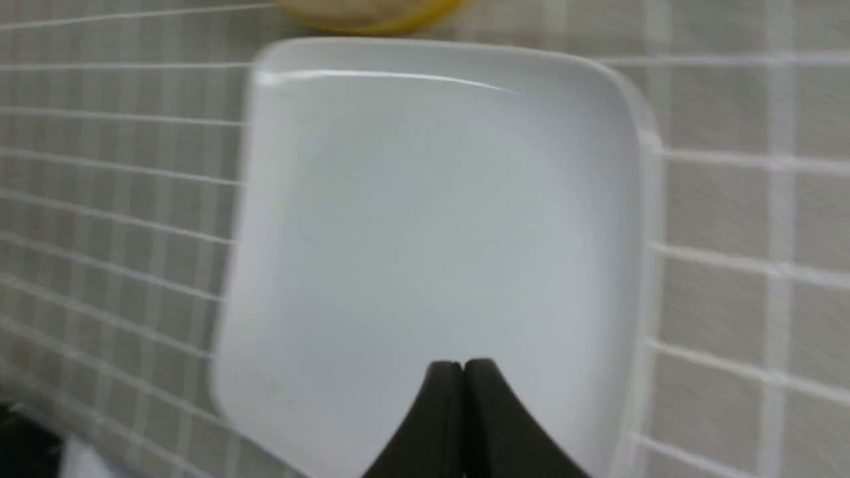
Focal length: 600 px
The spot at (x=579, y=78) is 1.7 centimeters above the table.
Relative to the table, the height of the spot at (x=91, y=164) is 0.0 centimeters.
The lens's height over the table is 29.6 centimeters.
